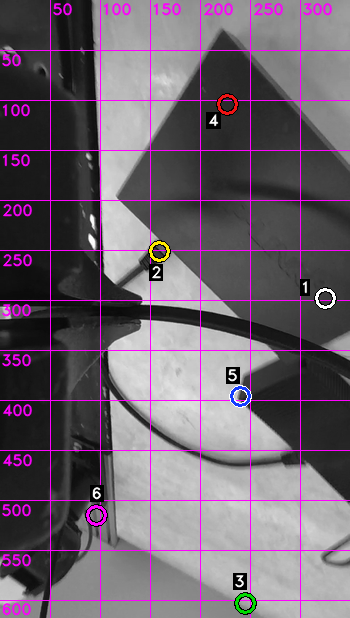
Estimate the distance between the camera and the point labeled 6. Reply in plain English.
The point labeled 6 appears at a camera distance of 24.6in.
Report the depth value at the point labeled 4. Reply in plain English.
The distance from the camera to the point labeled 4 is 5.8in.
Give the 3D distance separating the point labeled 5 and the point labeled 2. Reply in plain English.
The real-world distance between the point labeled 5 and the point labeled 2 is approximately 5.1in.
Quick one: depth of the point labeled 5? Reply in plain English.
The camera's distance to the point labeled 5 comes out to 9.7in.
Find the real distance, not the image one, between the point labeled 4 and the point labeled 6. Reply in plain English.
From the point labeled 4 to the point labeled 6 it is 28.2in.
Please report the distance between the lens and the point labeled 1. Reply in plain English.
The range from the camera to the point labeled 1 is 7.1in.
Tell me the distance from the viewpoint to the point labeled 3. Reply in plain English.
From the viewpoint of this photo, the point labeled 3 is 22.5in away.
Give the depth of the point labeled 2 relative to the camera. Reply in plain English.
The distance from the camera to the point labeled 2 is 8.5in.
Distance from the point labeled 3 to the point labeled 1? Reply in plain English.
The actual distance between the point labeled 1 and the point labeled 3 is close to 26.2in.
